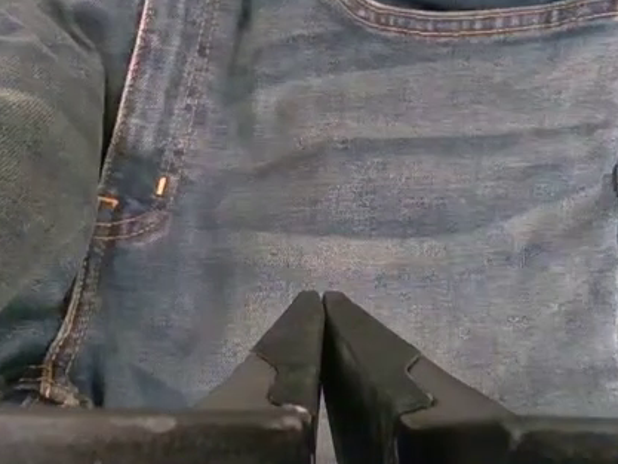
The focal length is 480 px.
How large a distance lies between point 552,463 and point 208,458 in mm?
25

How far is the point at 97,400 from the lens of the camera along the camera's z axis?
18.3cm

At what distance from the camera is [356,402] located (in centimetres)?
7.5

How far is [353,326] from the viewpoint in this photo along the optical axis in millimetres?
86

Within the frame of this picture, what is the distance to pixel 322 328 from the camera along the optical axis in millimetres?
87

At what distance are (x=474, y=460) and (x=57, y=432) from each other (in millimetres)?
33

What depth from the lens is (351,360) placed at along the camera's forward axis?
7.6 cm

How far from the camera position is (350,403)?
0.08m

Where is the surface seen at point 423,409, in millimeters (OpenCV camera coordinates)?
(14, 22, 60)

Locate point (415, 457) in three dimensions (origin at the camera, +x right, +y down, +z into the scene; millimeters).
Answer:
(11, 24, 53)

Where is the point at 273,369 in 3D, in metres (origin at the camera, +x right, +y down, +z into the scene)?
(-0.005, 0.020, 0.068)

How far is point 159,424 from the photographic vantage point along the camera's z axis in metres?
0.03

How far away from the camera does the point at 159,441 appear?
3.4 centimetres

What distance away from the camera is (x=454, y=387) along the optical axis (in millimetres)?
66
